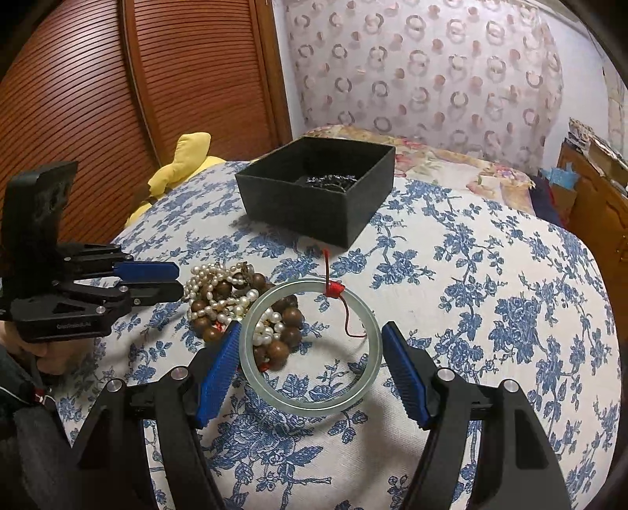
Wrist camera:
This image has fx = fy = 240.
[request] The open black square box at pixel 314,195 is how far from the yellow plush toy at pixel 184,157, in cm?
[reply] Somewhere around 58.0 cm.
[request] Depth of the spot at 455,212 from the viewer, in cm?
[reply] It's 23.5 cm away.
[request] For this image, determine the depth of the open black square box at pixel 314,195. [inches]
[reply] Looks like 7.4 in.
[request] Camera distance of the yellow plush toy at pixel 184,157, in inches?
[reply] Its depth is about 22.3 in.
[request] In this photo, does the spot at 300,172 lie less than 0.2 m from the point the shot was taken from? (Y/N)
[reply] N.
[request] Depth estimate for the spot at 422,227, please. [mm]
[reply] The depth is 223 mm.
